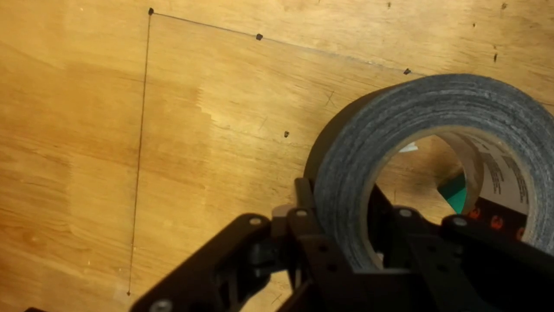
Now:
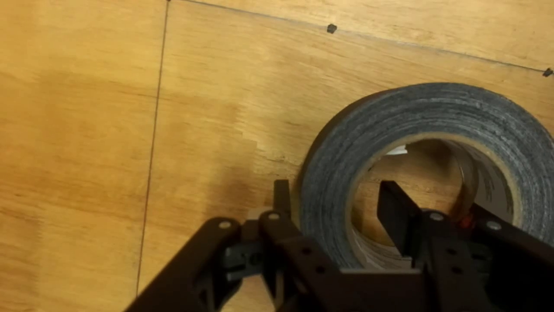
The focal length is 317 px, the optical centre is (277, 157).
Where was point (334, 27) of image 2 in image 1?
[261, 36]
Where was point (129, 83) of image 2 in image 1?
[125, 72]
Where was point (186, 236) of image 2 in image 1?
[165, 178]
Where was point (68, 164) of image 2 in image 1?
[87, 126]
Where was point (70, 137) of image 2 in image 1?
[88, 108]
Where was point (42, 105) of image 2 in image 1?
[69, 85]
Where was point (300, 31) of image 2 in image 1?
[238, 38]
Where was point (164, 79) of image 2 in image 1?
[149, 70]
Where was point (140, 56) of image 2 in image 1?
[132, 53]
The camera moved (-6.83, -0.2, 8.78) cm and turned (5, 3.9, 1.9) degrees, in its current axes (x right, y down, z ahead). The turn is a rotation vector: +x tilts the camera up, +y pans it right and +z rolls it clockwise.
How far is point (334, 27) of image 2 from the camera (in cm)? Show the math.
Match in image 1: (261, 36)
Lens distortion: small
Corrected for the turn = (261, 36) rotated by (-5, -3.9, -1.9) degrees = (237, 67)
Shift in x = 237 - 334 = -97 px
Pixels from centre = 237 - 277 = -40 px
Depth = (focal length * move right - pixels from centre * move ahead) / shift = (317 * (-6.83) - (-40) * 8.78) / (-97) = (-2165.11 - (-351.2)) / (-97) = -1813.91 / (-97) = 18.7 cm
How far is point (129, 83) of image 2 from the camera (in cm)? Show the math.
Match in image 1: (125, 72)
Lens distortion: small
Corrected for the turn = (125, 72) rotated by (-5, -3.9, -1.9) degrees = (98, 104)
Shift in x = 98 - 129 = -31 px
Pixels from centre = 98 - 277 = -179 px
Depth = (focal length * move right - pixels from centre * move ahead) / shift = (317 * (-6.83) - (-179) * 8.78) / (-31) = (-2165.11 - (-1571.62)) / (-31) = -593.49 / (-31) = 19.1 cm
